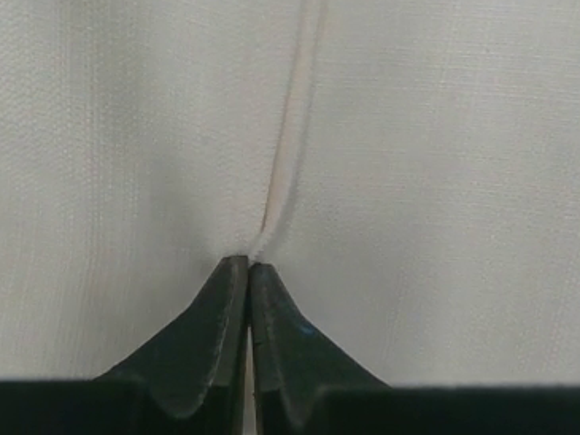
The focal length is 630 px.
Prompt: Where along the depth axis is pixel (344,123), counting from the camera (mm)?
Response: about 141 mm

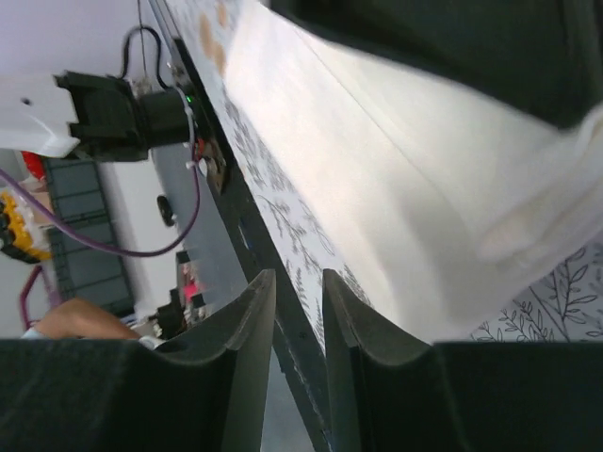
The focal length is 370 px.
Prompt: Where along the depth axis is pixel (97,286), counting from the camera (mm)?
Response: about 2139 mm

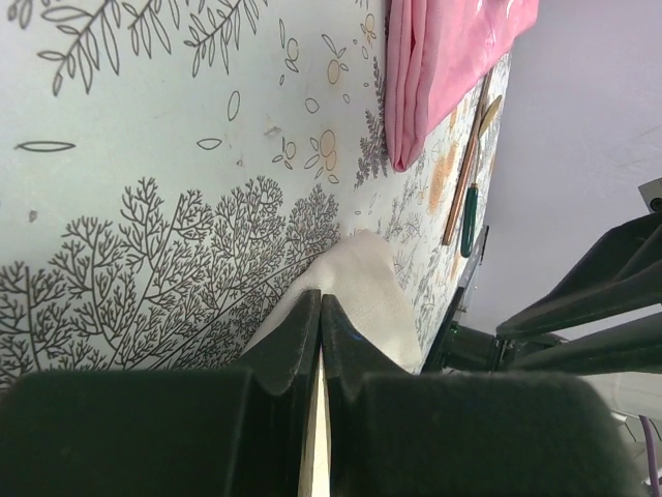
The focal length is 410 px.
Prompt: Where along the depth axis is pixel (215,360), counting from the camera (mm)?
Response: about 117 mm

